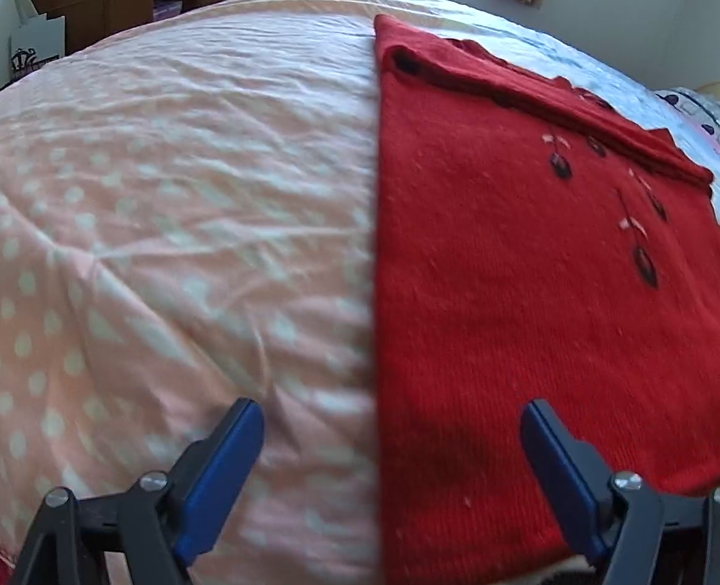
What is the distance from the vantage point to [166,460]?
0.104m

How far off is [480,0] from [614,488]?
2.459 meters

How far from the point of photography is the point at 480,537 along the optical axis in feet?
0.313

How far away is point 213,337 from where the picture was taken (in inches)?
5.08

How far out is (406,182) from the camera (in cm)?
18.0

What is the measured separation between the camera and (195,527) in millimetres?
63

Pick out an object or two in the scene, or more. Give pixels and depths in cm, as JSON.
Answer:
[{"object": "red knit sweater", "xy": [531, 302], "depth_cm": 14.7}, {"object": "pink polka-dot blanket", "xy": [123, 228], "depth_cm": 14.1}]

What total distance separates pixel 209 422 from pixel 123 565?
0.193 feet

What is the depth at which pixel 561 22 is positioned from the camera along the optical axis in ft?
5.212

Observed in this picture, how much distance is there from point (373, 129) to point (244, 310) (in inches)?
5.54

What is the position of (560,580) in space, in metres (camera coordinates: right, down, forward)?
(0.068, 0.101, 0.091)

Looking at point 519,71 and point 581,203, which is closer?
point 581,203

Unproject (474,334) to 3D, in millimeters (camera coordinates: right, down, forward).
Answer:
(42, 16, 135)

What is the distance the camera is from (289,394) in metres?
0.123

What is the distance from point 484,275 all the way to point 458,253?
0.048 feet

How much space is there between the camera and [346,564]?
0.309 feet

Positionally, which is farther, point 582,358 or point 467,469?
point 582,358

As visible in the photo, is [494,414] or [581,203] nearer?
[494,414]
